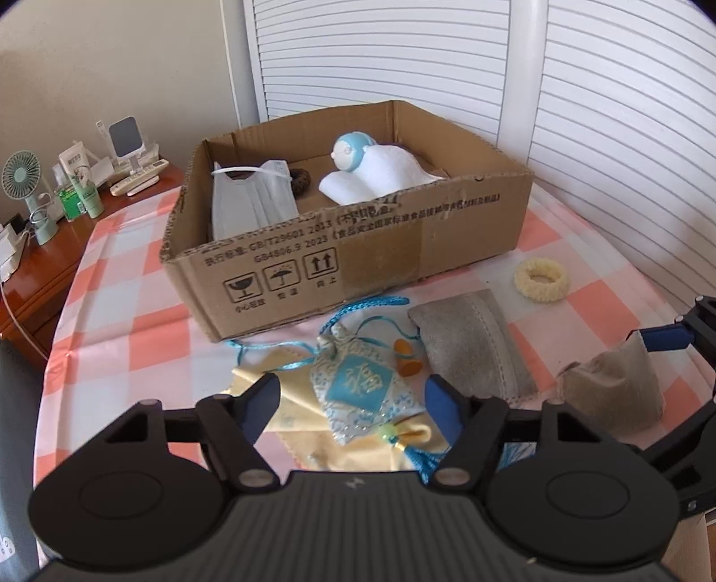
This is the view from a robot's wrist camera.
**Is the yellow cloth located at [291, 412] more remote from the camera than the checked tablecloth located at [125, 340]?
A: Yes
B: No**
B: No

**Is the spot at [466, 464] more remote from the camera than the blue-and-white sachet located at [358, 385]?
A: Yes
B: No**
B: No

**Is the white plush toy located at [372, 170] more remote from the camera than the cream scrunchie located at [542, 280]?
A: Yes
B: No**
A: Yes

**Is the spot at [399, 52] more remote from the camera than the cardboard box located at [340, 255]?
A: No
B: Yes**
B: Yes

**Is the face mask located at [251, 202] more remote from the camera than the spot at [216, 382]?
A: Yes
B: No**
A: Yes

